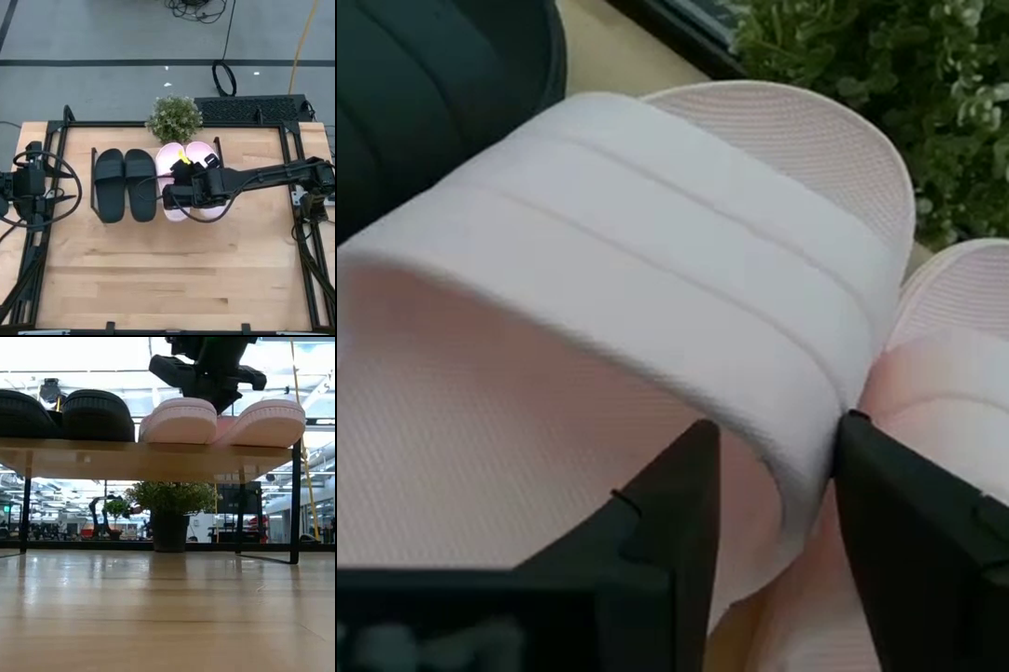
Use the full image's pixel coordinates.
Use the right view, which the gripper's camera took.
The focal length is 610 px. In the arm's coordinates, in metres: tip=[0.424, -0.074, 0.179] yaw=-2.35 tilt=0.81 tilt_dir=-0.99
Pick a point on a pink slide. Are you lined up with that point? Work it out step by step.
Pink slide: at (585, 281)
Where the gripper would land if it went straight down: (775, 442)
Offset right in the image ≈ -0.036 m
Offset up in the image ≈ 0.022 m
Image right, in the arm's axes = (cos(yaw), sin(yaw)) = (cos(-2.35), sin(-2.35)) = (-0.703, -0.711)
Image up, in the arm's axes = (-sin(yaw), cos(yaw)) = (0.711, -0.703)
Move = offset right × image right + offset up × image up = -0.036 × (-0.703, -0.711) + 0.022 × (0.711, -0.703) = (0.041, 0.010) m
Goal = tip + move = (0.424, -0.074) + (0.041, 0.010) = (0.465, -0.064) m
Distance to move = √(0.041² + 0.010²) = 0.042 m
Lined up (within 0.02 m)? 0.042 ≥ 0.02, so no
